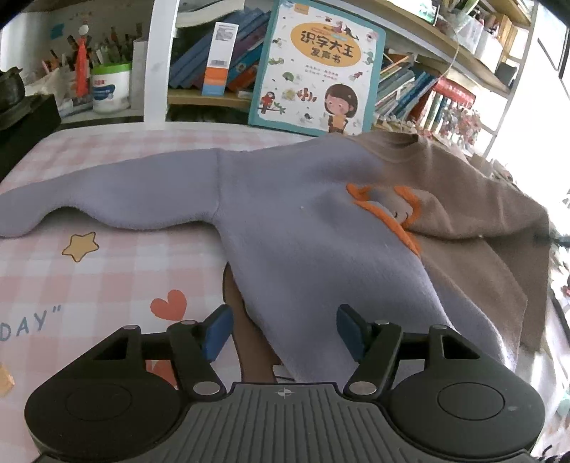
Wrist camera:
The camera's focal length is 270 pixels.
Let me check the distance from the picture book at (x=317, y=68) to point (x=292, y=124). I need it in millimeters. 125 millimeters
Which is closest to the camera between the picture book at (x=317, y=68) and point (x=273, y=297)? point (x=273, y=297)
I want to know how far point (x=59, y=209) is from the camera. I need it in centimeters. 19.3 centimeters
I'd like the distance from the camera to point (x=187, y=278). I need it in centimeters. 18.1 centimeters
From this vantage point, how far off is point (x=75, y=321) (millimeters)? 130 millimeters
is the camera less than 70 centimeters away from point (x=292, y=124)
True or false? true
